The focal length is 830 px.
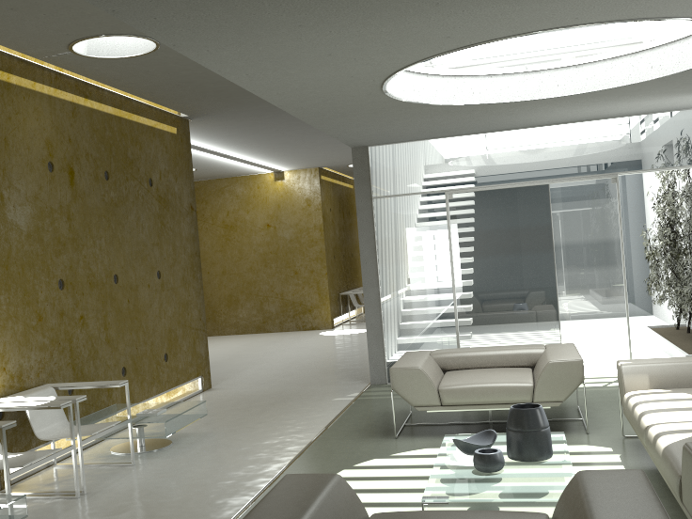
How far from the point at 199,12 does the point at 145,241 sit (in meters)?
5.02

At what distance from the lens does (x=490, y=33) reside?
4.86 meters

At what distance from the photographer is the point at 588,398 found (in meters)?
7.80

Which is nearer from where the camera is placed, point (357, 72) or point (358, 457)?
point (357, 72)

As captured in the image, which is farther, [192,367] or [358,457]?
[192,367]

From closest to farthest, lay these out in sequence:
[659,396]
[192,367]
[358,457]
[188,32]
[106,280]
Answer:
[188,32]
[659,396]
[358,457]
[106,280]
[192,367]

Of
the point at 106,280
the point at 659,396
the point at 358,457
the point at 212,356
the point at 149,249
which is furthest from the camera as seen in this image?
the point at 212,356

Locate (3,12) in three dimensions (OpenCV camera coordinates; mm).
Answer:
(-2282, -1645, 5454)

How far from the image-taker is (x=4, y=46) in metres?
6.24

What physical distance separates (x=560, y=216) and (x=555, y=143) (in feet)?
2.58

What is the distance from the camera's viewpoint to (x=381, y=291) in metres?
9.47

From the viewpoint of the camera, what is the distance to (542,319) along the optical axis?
358 inches

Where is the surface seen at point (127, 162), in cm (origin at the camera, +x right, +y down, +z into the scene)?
(-222, -99, 837)

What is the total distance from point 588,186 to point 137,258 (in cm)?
476

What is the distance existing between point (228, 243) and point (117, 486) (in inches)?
461

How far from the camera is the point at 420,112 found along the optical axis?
7.45 meters

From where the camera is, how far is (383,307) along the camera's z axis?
373 inches

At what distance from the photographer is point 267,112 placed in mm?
10127

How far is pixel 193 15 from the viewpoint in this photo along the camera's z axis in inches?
155

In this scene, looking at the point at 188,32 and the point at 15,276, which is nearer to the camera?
the point at 188,32

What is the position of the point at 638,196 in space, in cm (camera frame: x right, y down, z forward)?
(504, -109, 1474)

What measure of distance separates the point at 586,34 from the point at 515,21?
1.88m

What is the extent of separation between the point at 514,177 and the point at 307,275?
8347 mm
